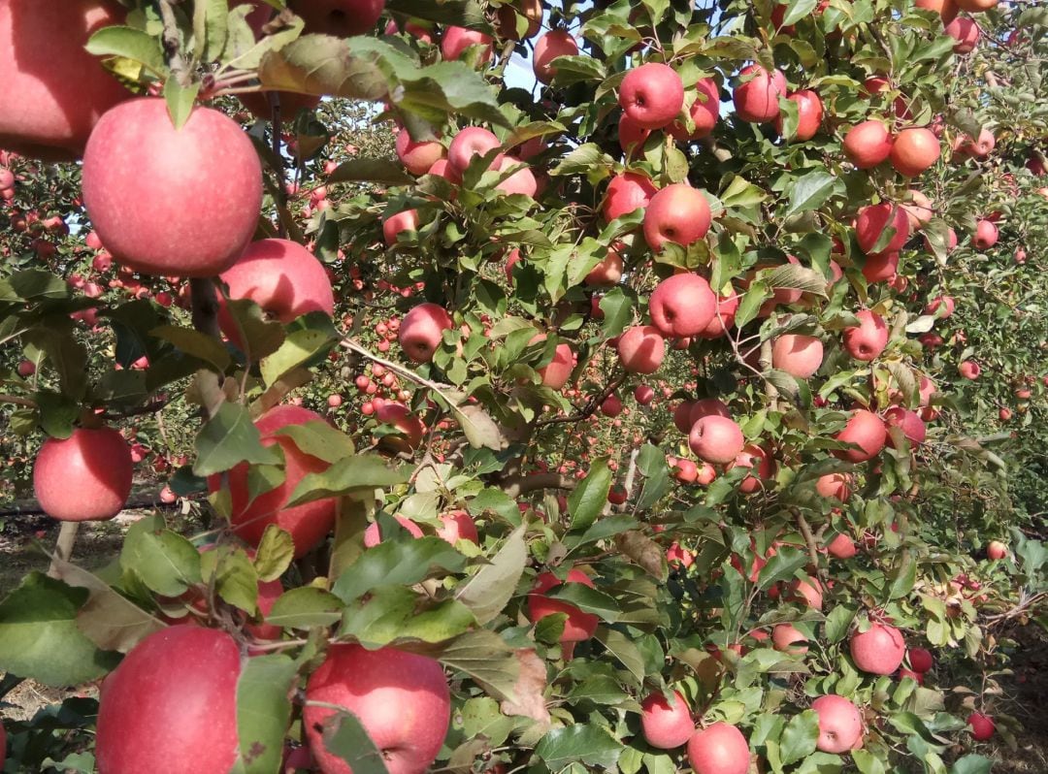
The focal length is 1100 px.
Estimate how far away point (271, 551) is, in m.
0.564
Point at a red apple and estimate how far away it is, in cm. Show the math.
Location: (171, 189)
Edges: (93, 131), (246, 244)
Apparent span = sqrt((246 - 93)^2 + (244 - 131)^2) = 190 px
Physical span: about 9.2 cm
Distance = focal length * physical span / apparent span = 1100 * 9.2 / 190 = 53.3 cm
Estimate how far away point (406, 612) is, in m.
0.531
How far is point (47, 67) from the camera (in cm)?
54.8
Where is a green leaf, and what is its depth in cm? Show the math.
Location: (396, 565)
Edges: (332, 587), (457, 551)
Apparent span = sqrt((457 - 332)^2 + (587 - 551)^2) = 130 px
Physical span: about 6.8 cm
Distance = focal length * physical span / apparent span = 1100 * 6.8 / 130 = 57.5 cm
